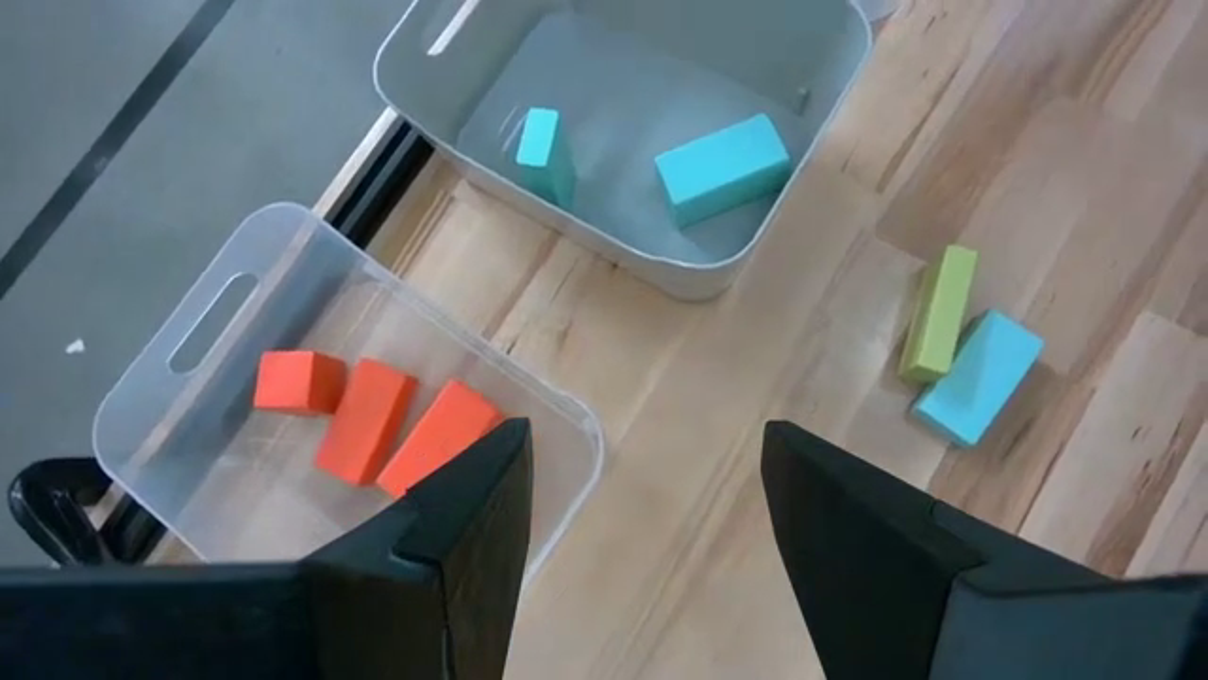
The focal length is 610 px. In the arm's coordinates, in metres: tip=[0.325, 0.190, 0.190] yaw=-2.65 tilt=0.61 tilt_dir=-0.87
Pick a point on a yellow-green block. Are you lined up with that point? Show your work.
Yellow-green block: at (929, 350)
Going straight down, the gripper lands at: (688, 482)
Error right in the picture ≈ 0.111 m
Error up in the picture ≈ 0.057 m
Picture right, in the arm's axes = (cos(yaw), sin(yaw)) = (cos(-2.65), sin(-2.65)) = (-0.882, -0.472)
Picture up, in the arm's axes = (-sin(yaw), cos(yaw)) = (0.472, -0.882)
Move = error right * picture right + error up * picture up = 0.111 * (-0.882, -0.472) + 0.057 * (0.472, -0.882) = (-0.071, -0.103) m
Target = tip + move = (0.325, 0.190) + (-0.071, -0.103) = (0.254, 0.087) m
Length of the move = sqrt((-0.071)^2 + (-0.103)^2) = 0.125 m
Lined up (within 0.02 m)? 0.125 >= 0.02, so no
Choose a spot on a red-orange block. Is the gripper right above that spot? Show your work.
Red-orange block: at (463, 416)
Going straight down, the gripper lands at: (688, 482)
Error right in the picture ≈ -0.104 m
Error up in the picture ≈ 0.031 m
Picture right, in the arm's axes = (cos(yaw), sin(yaw)) = (cos(-2.65), sin(-2.65)) = (-0.882, -0.472)
Picture up, in the arm's axes = (-sin(yaw), cos(yaw)) = (0.472, -0.882)
Move = error right * picture right + error up * picture up = -0.104 * (-0.882, -0.472) + 0.031 * (0.472, -0.882) = (0.106, 0.022) m
Target = tip + move = (0.325, 0.190) + (0.106, 0.022) = (0.431, 0.212) m
Length of the move = sqrt(0.106^2 + 0.022^2) = 0.108 m
Lined up (within 0.02 m)? 0.108 >= 0.02, so no
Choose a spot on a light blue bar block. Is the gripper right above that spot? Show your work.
Light blue bar block: at (542, 153)
Going straight down, the gripper lands at: (688, 482)
Error right in the picture ≈ -0.061 m
Error up in the picture ≈ 0.148 m
Picture right, in the arm's axes = (cos(yaw), sin(yaw)) = (cos(-2.65), sin(-2.65)) = (-0.882, -0.472)
Picture up, in the arm's axes = (-sin(yaw), cos(yaw)) = (0.472, -0.882)
Move = error right * picture right + error up * picture up = -0.061 * (-0.882, -0.472) + 0.148 * (0.472, -0.882) = (0.124, -0.102) m
Target = tip + move = (0.325, 0.190) + (0.124, -0.102) = (0.449, 0.088) m
Length of the move = sqrt(0.124^2 + (-0.102)^2) = 0.161 m
Lined up (within 0.02 m)? 0.161 >= 0.02, so no
